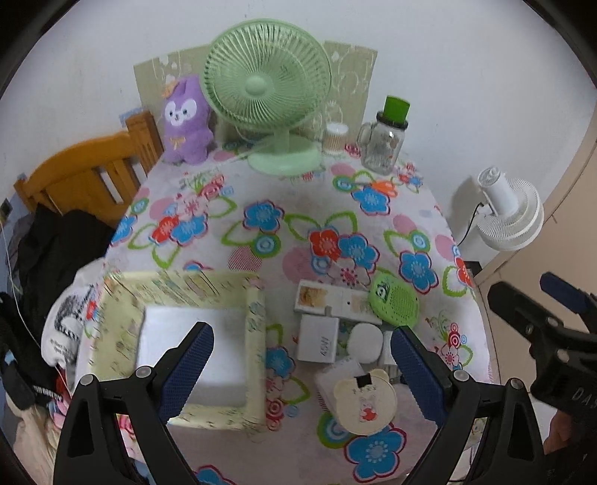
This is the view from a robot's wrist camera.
Which one's further back, pixel 430,306 or pixel 331,136? Answer in JSON.
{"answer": "pixel 331,136"}
Could you estimate how far pixel 206,243 is from the camera (metres)? A rough figure will do. Answer in JSON.
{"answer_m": 0.36}
Which object lies further away from the lens, pixel 274,412 or pixel 147,379? Answer in JSON.
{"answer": "pixel 274,412"}
Which is further off, pixel 409,169 or pixel 361,328? Answer in JSON.
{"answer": "pixel 409,169"}
How far does pixel 409,169 sit from pixel 361,328 (metres)? A rough figure will do. Answer in JSON.
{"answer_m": 0.47}
What's the as-the-crow-flies distance from pixel 274,412 to pixel 331,136 (metres)? A rough figure will do. Answer in JSON.
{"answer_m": 0.55}
